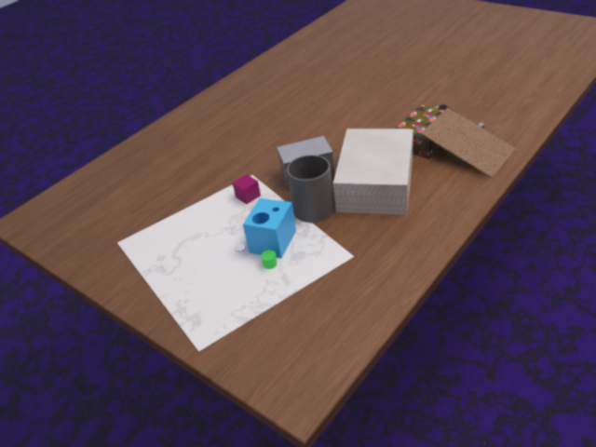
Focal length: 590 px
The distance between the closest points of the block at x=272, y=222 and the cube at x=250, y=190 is 8.8 centimetres.
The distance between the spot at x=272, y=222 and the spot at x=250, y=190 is 18.4 centimetres.
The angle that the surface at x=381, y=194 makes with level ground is 90 degrees.
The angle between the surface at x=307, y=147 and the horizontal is 0 degrees.
